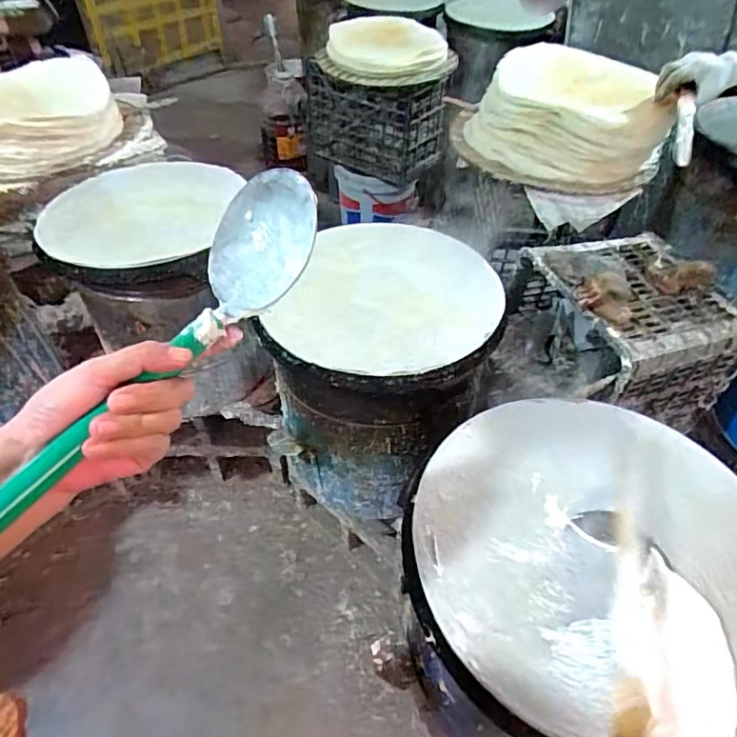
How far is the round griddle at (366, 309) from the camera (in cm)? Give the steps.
Endpoints: (259, 315), (503, 315)
Actual span ≈ 39.6 cm
Span in pixels = 503 − 259 = 244 px
Focal length ≈ 530 px
Depth = focal length × actual span ÷ span in pixels = 530 × 39.6 ÷ 244 = 86.0 cm
